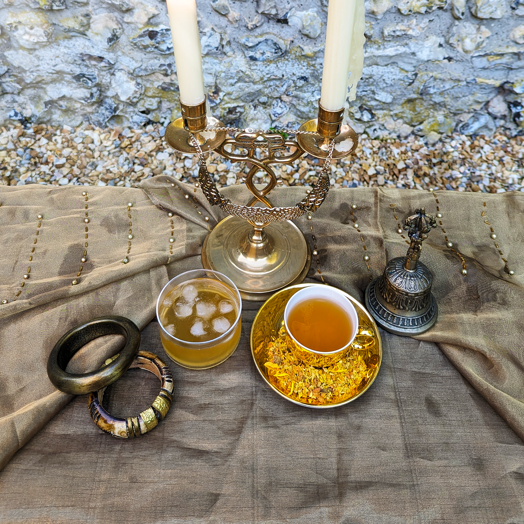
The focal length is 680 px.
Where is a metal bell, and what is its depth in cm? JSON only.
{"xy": [405, 286], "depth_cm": 72.7}
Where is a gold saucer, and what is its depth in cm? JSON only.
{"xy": [275, 322], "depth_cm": 74.0}
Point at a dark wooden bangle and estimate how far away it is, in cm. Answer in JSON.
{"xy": [83, 339], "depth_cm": 72.3}
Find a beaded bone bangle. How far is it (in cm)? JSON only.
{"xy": [146, 415], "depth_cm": 67.4}
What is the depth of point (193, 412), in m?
0.70
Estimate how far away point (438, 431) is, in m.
0.70
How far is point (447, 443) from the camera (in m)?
0.69
